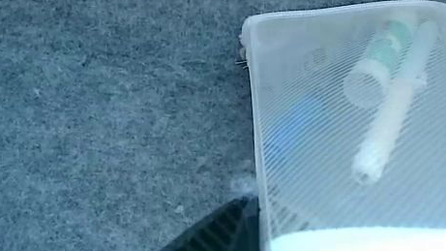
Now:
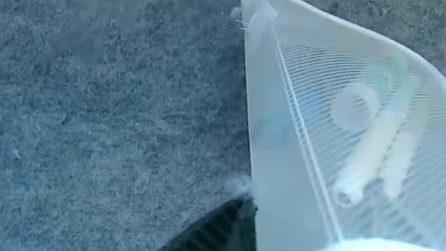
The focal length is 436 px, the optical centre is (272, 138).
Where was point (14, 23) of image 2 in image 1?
out of view
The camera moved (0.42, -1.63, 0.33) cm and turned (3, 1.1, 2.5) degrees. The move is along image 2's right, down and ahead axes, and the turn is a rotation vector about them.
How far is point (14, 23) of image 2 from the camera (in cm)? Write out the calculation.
Same point in image 1: out of view, so can't triangulate
Depth by eye ≈ 28.3 cm
